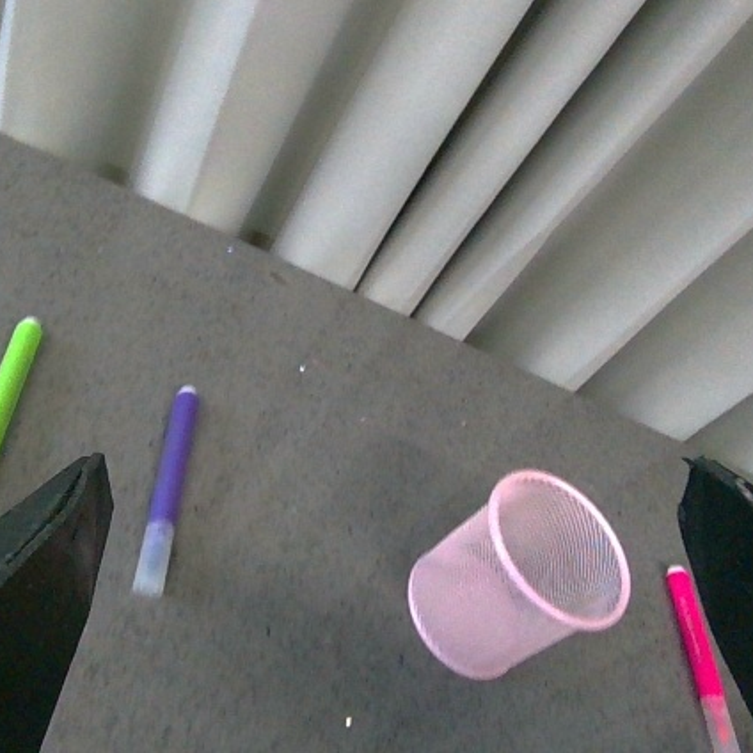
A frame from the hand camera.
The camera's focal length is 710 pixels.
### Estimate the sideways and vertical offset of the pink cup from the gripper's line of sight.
84 millimeters to the right, 212 millimeters down.

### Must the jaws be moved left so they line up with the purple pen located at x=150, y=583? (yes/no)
Yes.

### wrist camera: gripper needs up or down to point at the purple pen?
Down.

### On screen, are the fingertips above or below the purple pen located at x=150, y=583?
Above.

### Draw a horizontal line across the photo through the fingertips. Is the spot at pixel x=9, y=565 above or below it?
Below.

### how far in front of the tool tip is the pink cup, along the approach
169 millimeters.

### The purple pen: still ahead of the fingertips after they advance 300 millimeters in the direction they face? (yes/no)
No.

